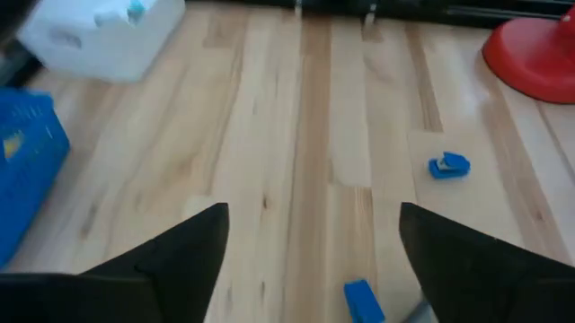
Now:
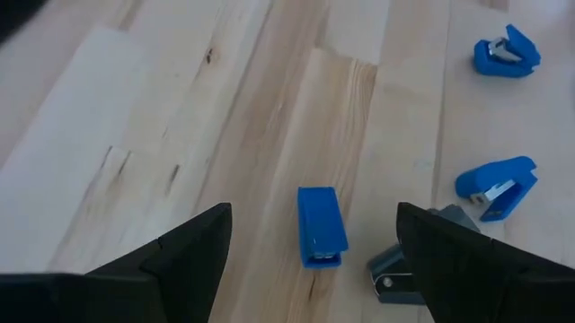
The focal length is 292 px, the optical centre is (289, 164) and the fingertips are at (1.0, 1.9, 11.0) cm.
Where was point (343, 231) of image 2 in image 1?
[380, 308]
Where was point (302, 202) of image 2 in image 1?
[349, 295]
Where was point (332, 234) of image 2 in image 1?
[374, 312]
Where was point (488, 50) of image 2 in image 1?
[437, 166]
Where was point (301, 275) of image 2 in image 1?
out of view
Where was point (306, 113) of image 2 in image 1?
[335, 231]
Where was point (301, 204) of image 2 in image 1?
[348, 296]
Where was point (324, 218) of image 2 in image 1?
[366, 302]
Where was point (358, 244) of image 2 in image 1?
[389, 313]
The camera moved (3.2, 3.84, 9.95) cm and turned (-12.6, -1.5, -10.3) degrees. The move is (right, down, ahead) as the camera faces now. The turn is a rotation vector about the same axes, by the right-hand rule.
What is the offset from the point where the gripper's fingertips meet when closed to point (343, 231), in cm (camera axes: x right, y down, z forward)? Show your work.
Match in image 1: (380, 308)
Lens distortion: small, but there's too little parallax to triangulate reliably
Depth by eye ≈ 12.5 cm
Right of the camera = (x - centre x) * depth / focal length = (343 - 289) * 12.5 / 292 = 2.3 cm
Down from the camera = (y - centre y) * depth / focal length = (231 - 164) * 12.5 / 292 = 2.9 cm
Offset = (right, down, depth) - fingertips = (2.3, 2.9, 12.5) - (1.0, 1.9, 11.0) = (1.3, 1.0, 1.5) cm
Between the fingers? maybe
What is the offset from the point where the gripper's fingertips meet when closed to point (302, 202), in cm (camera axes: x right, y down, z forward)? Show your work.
Match in image 1: (349, 295)
Lens distortion: small
Corrected for the turn = (349, 295) rotated by (12.6, 1.5, 10.3) degrees = (335, 233)
Parallax in x = 335 - 302 = 33 px
Pixels from centre = 335 - 289 = 46 px
Depth = (focal length * move right - pixels from centre * move ahead) / parallax = (292 * 3.2 - 46 * 9.95) / 33 = (934.4 - 457.7) / 33 = 476.7 / 33 = 14.4 cm
Right of the camera = (x - centre x) * depth / focal length = (302 - 289) * 14.4 / 292 = 0.6 cm
Down from the camera = (y - centre y) * depth / focal length = (202 - 164) * 14.4 / 292 = 1.9 cm
Offset = (right, down, depth) - fingertips = (0.6, 1.9, 14.4) - (1.0, 1.9, 11.0) = (-0.4, 0.0, 3.4) cm
Between the fingers? no
